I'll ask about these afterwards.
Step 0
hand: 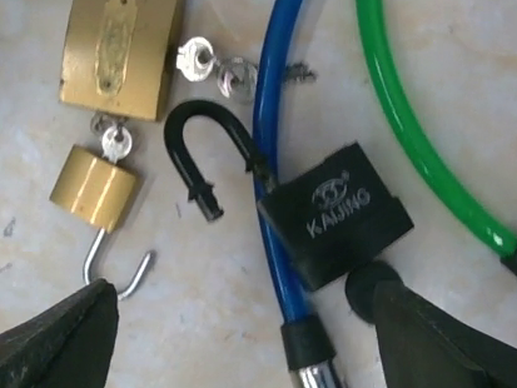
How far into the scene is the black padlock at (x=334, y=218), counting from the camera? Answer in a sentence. I'd estimate 24 centimeters.
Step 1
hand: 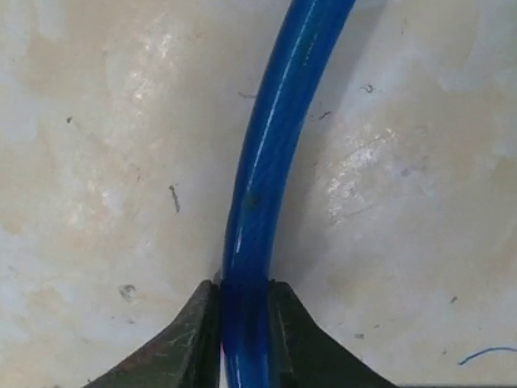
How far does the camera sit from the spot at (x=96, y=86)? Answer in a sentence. The spot at (x=96, y=86) sits about 13 centimeters away.
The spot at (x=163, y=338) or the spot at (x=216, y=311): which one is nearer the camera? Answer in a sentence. Pretty sure it's the spot at (x=163, y=338).
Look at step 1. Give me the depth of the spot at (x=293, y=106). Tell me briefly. 13 centimeters from the camera.
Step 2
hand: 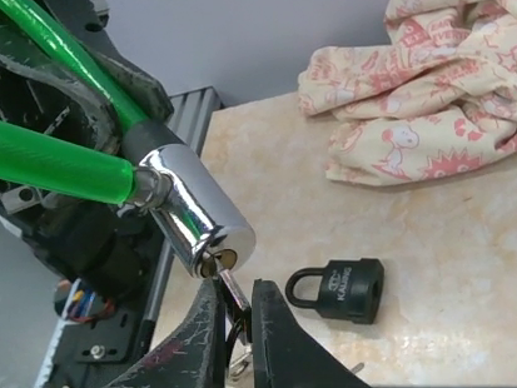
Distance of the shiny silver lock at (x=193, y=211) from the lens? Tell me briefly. About 15 centimeters.
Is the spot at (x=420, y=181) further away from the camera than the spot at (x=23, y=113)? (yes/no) Yes.
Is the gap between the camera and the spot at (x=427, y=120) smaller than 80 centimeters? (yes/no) Yes.
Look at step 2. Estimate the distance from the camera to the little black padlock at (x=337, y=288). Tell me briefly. About 47 centimeters from the camera.
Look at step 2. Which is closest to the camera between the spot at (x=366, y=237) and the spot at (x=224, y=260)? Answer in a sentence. It looks like the spot at (x=224, y=260) is nearer.
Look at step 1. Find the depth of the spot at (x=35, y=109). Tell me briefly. 13 centimeters from the camera.
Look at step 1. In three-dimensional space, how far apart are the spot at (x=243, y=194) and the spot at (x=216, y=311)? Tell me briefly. About 3 centimeters, straight-line.
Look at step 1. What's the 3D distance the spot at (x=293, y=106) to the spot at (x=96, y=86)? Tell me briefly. Approximately 5 centimeters.
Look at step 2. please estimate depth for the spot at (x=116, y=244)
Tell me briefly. Looks like 56 centimeters.
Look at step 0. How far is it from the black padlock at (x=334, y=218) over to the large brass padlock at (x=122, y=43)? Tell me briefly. Roughly 13 centimeters in a straight line.
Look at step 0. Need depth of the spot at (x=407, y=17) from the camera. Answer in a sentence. That's 26 centimeters.
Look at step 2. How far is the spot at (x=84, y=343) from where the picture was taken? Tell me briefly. About 57 centimeters.
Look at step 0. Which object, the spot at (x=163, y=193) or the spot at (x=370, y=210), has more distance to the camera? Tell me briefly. the spot at (x=163, y=193)
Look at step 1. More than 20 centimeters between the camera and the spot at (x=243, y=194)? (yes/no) No.
